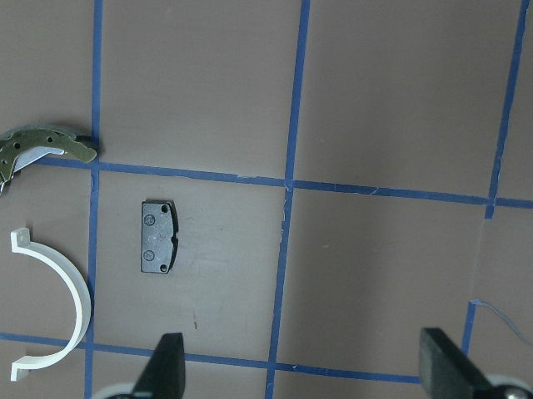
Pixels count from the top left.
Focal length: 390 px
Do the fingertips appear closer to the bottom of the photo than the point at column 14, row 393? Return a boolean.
false
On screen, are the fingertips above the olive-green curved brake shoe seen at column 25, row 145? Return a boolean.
false
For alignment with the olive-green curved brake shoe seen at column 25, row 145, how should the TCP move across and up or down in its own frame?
left by 30.2cm, up by 9.0cm
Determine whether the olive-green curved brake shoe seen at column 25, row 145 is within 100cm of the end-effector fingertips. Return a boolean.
true
